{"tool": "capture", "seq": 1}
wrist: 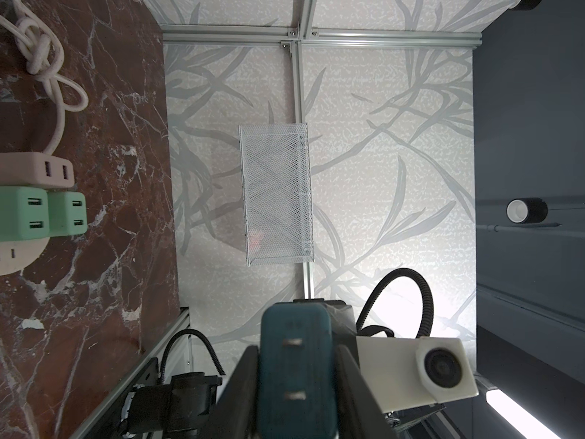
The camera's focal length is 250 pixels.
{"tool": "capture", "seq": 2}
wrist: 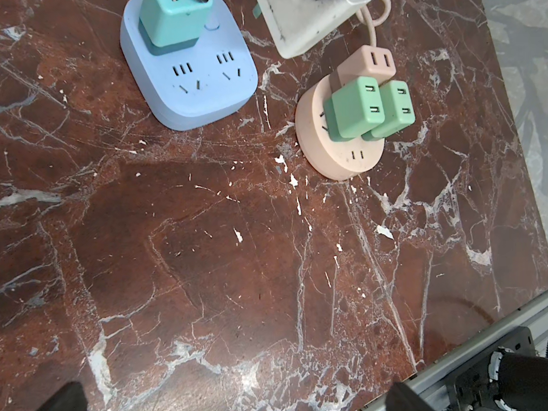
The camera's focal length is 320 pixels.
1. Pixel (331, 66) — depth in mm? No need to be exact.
391 mm
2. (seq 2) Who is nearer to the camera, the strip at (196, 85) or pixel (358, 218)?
the strip at (196, 85)
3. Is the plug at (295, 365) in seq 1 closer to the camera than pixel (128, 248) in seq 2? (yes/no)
yes
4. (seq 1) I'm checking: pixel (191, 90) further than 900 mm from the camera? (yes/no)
no
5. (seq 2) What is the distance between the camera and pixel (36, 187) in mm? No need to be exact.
205 mm
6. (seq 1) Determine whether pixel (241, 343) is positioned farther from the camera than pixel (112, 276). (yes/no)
yes
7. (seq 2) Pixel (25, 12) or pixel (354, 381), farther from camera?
pixel (354, 381)
